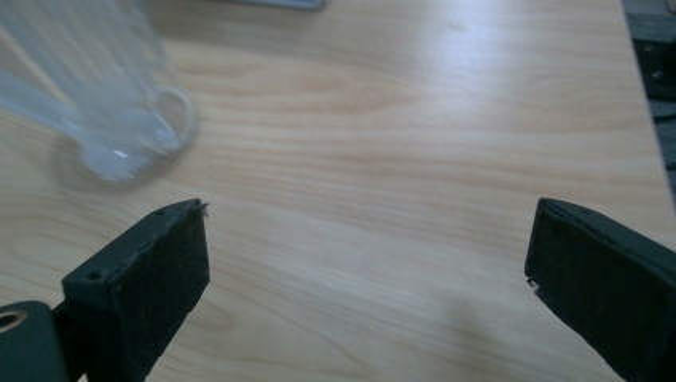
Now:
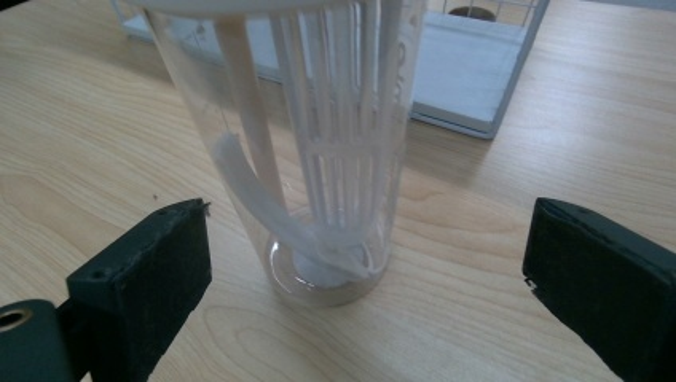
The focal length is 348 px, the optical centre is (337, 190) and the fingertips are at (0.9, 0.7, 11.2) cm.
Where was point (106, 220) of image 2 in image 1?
out of view
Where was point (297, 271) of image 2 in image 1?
[88, 167]
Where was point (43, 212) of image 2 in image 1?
out of view
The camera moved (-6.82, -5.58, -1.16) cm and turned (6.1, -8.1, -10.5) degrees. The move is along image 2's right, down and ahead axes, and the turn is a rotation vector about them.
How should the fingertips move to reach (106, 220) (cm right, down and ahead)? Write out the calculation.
Match in image 1: out of view, so can't triangulate
Estimated depth ≈ 22.3 cm
Right of the camera ≈ -15.0 cm
Down from the camera ≈ 1.9 cm
From the fingertips = (right, down, depth) - fingertips = (-15.0, 1.9, 22.3) - (0.9, 0.7, 11.2) = (-15.9, 1.2, 11.1) cm
Would the fingertips close on that exact spot? no
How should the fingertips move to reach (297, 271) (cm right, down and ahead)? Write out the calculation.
Match in image 1: (88, 167)
Lens distortion: small
Corrected for the turn = (88, 167) rotated by (-6.1, 8.1, 10.5) degrees = (161, 168)
Shift in x = 161 - 297 = -136 px
Pixels from centre = 161 - 337 = -176 px
Depth = (focal length × move right - pixels from centre × move ahead) / shift = (348 × (-6.82) - (-176) × (-1.16)) / (-136) = (-2373.36 - 204.16) / (-136) = -2577.52 / (-136) = 19.0 cm
Right of the camera = (x - centre x) × depth / focal length = (297 - 337) × 19.0 / 348 = -2.2 cm
Down from the camera = (y - centre y) × depth / focal length = (271 - 190) × 19.0 / 348 = 4.4 cm
From the fingertips = (right, down, depth) - fingertips = (-2.2, 4.4, 19.0) - (0.9, 0.7, 11.2) = (-3.1, 3.7, 7.8) cm
Would the fingertips close on that exact spot? no
